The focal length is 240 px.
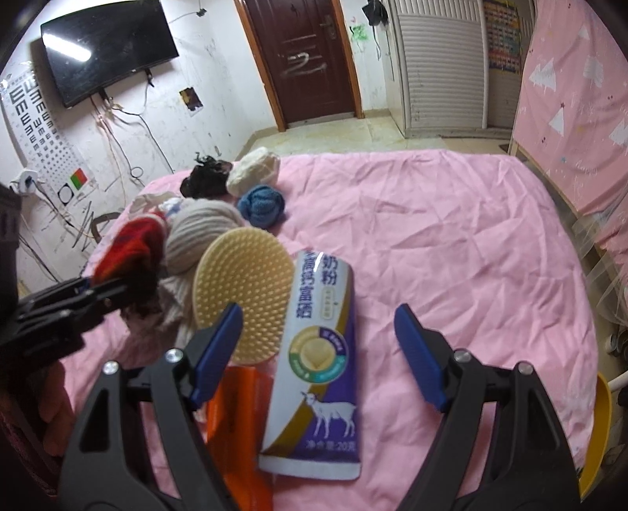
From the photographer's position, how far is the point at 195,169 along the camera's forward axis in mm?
233

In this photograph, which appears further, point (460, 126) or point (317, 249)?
point (460, 126)

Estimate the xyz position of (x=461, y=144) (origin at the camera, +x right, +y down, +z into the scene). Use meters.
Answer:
(1.135, -0.825, 1.548)

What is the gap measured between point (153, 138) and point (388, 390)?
1.502m

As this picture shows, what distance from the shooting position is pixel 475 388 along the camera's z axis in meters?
0.054

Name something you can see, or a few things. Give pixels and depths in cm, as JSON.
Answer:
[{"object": "blue knit ball", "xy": [261, 206], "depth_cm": 18.2}, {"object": "pink sheet", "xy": [471, 256], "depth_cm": 13.0}, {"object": "orange wrapper", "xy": [236, 425], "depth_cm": 8.0}, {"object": "purple-and-white milk powder sachet", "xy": [318, 354], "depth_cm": 9.9}, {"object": "grey ribbed knit ball", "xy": [200, 232], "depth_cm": 12.7}, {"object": "cream bristled brush", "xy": [243, 291], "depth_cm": 12.6}]

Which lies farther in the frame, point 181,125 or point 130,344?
point 181,125

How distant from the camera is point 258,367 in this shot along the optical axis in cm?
12.0

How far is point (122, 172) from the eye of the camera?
2.736 ft

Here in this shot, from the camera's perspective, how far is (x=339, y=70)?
183.4 centimetres

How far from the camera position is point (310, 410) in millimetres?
85

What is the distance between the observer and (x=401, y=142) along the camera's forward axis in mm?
1695

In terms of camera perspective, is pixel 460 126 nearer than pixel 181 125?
No

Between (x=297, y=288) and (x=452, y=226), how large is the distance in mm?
112

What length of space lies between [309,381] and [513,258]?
0.139m

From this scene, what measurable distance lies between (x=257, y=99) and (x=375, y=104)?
3.923ft

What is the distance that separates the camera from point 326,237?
6.79 inches

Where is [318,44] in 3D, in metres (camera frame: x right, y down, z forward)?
(0.005, -1.872, 1.639)
